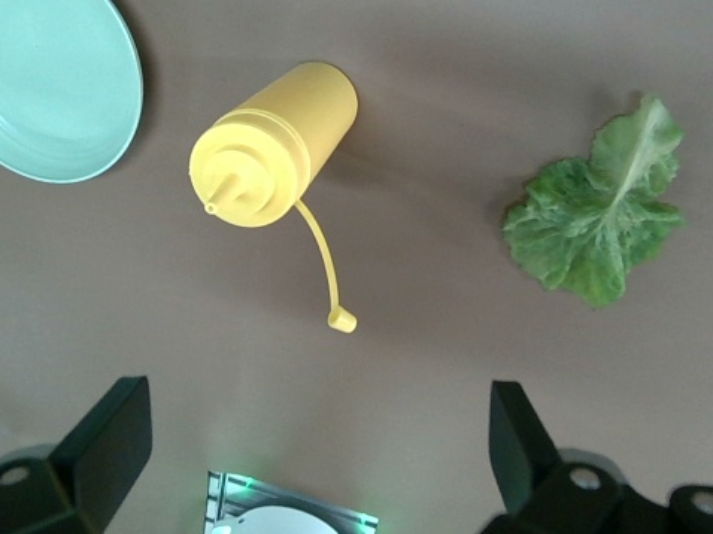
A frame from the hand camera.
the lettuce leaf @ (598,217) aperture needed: 10.1 centimeters
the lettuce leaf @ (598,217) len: 15.9 centimeters
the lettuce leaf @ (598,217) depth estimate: 43.3 centimeters
